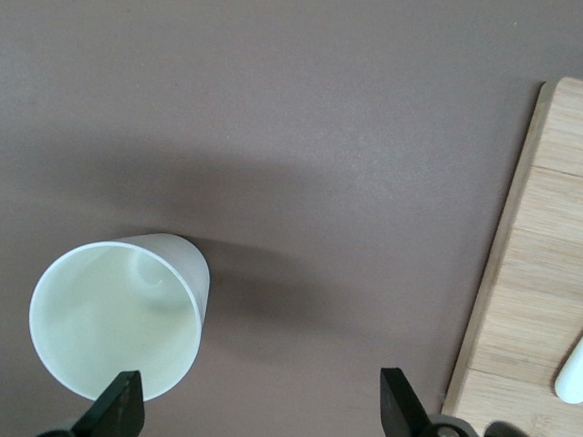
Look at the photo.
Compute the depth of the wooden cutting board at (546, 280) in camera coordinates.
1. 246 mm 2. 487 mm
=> 1. 246 mm
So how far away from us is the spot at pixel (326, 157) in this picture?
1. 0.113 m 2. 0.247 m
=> 2. 0.247 m
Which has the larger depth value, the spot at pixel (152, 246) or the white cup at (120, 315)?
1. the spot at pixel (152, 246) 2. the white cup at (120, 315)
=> 2. the white cup at (120, 315)
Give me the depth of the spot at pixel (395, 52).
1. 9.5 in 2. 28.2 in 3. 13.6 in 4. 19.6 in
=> 1. 9.5 in
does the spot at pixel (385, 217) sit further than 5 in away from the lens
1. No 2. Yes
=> 2. Yes
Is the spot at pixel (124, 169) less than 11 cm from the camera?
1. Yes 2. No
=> 2. No
